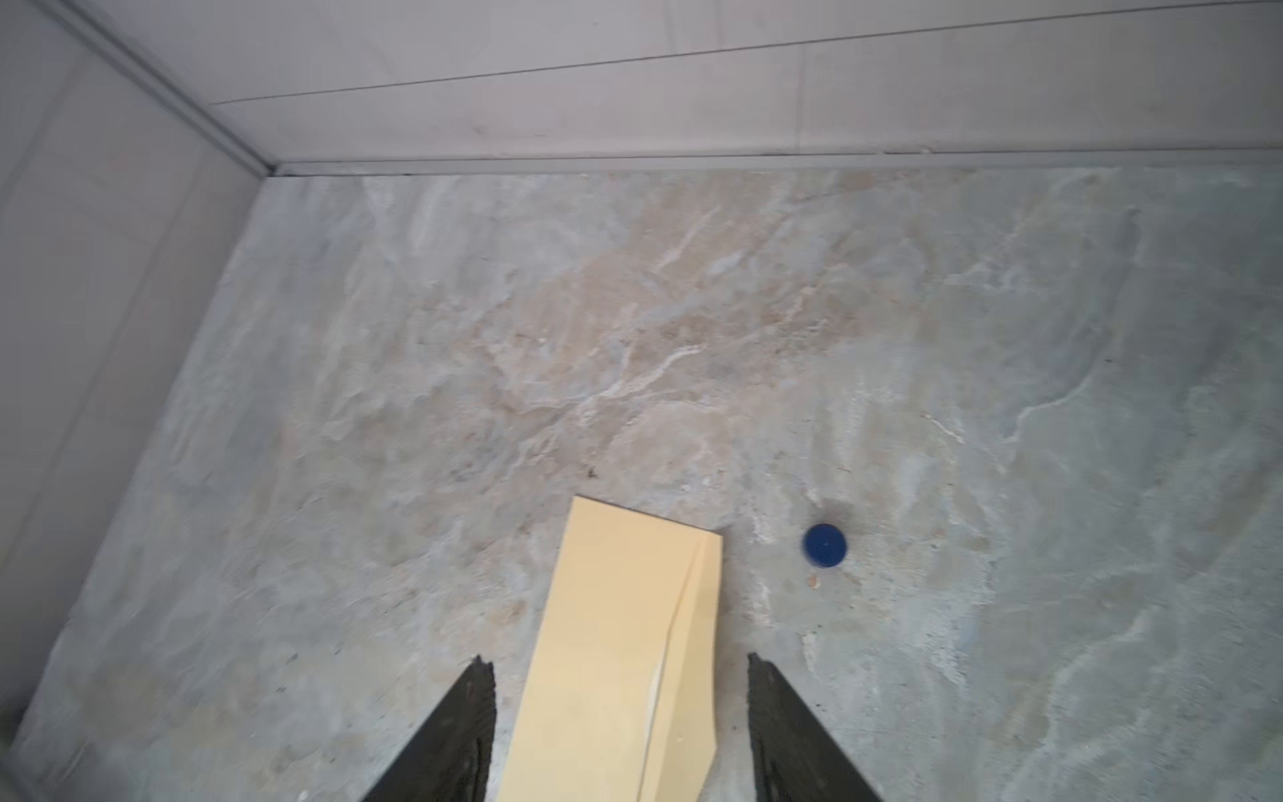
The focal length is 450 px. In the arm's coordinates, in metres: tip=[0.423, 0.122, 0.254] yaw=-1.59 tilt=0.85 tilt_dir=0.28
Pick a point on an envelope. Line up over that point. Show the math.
Envelope: pixel (609, 659)
Where the gripper would land: (722, 626)
Gap right in the picture ≈ -0.081 m
Gap up in the picture ≈ -0.022 m
Picture right, in the arm's axes = (cos(yaw), sin(yaw)) = (cos(-1.59), sin(-1.59)) = (-0.019, -1.000)
Picture up, in the arm's axes = (-sin(yaw), cos(yaw)) = (1.000, -0.019)
Move = gap right × picture right + gap up × picture up = -0.081 × (-0.019, -1.000) + (-0.022) × (1.000, -0.019) = (-0.020, 0.081) m
Goal = tip + move = (0.423, 0.122) + (-0.020, 0.081) = (0.403, 0.203) m
Length of the move = √((-0.020)² + 0.081²) = 0.083 m
Lined up to begin with (within 0.02 m)? 0.083 ≥ 0.02, so no
